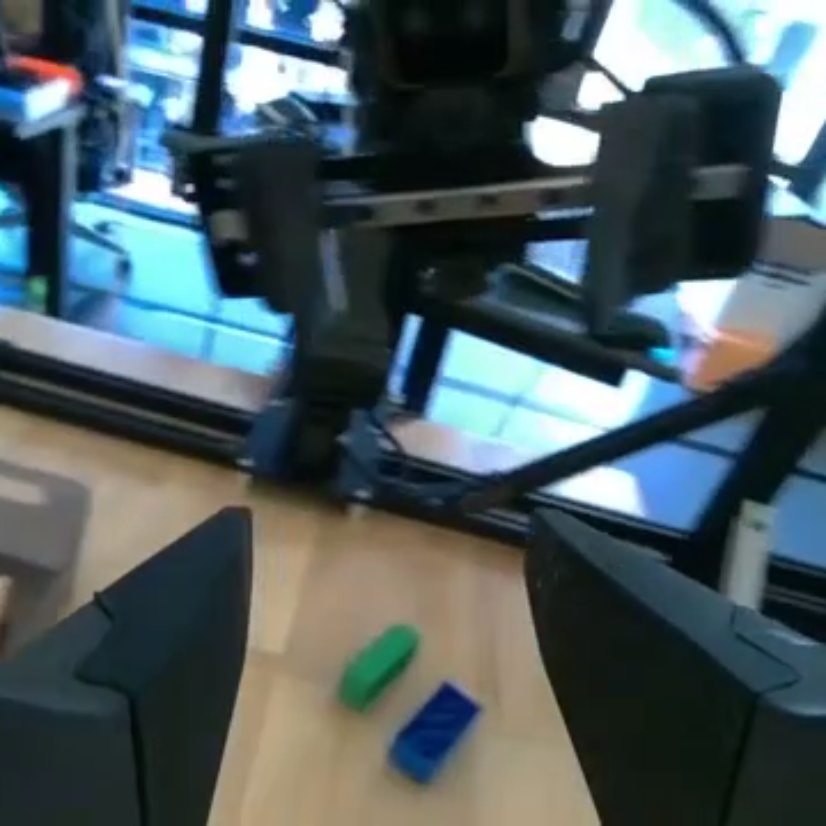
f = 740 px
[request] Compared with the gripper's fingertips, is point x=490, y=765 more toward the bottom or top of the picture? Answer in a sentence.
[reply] Point x=490, y=765 is closer to the bottom edge than the gripper's fingertips.
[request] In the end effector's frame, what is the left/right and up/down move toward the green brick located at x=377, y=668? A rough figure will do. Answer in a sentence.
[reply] The in-plane displacement from the gripper axis to the green brick located at x=377, y=668 amounts to 0.03 meters to the right and 0.29 meters down.
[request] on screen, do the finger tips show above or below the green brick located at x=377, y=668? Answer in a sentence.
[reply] The finger tips appear above the green brick located at x=377, y=668 in the photo.
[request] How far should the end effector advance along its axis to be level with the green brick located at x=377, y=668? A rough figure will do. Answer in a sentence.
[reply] The fingertips would come level with the green brick located at x=377, y=668 after a forward move of 0.33 meters.
